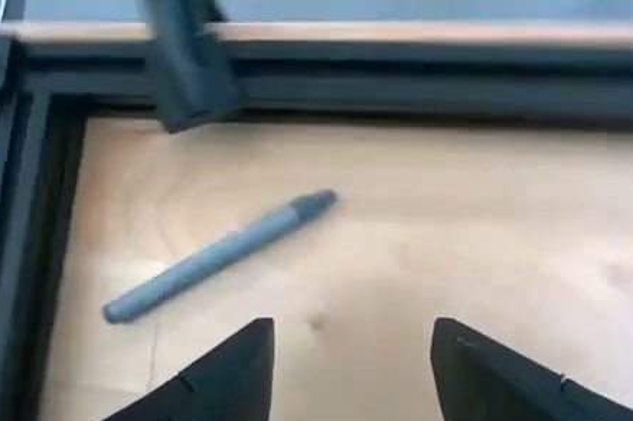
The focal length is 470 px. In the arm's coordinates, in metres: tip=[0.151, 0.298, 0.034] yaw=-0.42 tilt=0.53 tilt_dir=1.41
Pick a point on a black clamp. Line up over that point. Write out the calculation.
Black clamp: pixel (196, 88)
Going straight down, the gripper lands at: (362, 343)
Error right in the picture ≈ -0.046 m
Error up in the picture ≈ 0.075 m
Picture right, in the arm's axes = (cos(yaw), sin(yaw)) = (cos(-0.42), sin(-0.42)) = (0.913, -0.408)
Picture up, in the arm's axes = (-sin(yaw), cos(yaw)) = (0.408, 0.913)
Move = error right × picture right + error up × picture up = -0.046 × (0.913, -0.408) + 0.075 × (0.408, 0.913) = (-0.011, 0.087) m
Target = tip + move = (0.151, 0.298) + (-0.011, 0.087) = (0.140, 0.385) m
Distance to move = √((-0.011)² + 0.087²) = 0.088 m
Lined up already (within 0.02 m)? 0.088 ≥ 0.02, so no
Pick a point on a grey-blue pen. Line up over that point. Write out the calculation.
Grey-blue pen: pixel (309, 206)
Going straight down, the gripper lands at: (362, 343)
Error right in the picture ≈ -0.017 m
Error up in the picture ≈ 0.045 m
Picture right, in the arm's axes = (cos(yaw), sin(yaw)) = (cos(-0.42), sin(-0.42)) = (0.913, -0.408)
Picture up, in the arm's axes = (-sin(yaw), cos(yaw)) = (0.408, 0.913)
Move = error right × picture right + error up × picture up = -0.017 × (0.913, -0.408) + 0.045 × (0.408, 0.913) = (0.003, 0.048) m
Target = tip + move = (0.151, 0.298) + (0.003, 0.048) = (0.154, 0.346) m
Distance to move = √(0.003² + 0.048²) = 0.048 m
Lined up already (within 0.02 m)? 0.048 ≥ 0.02, so no
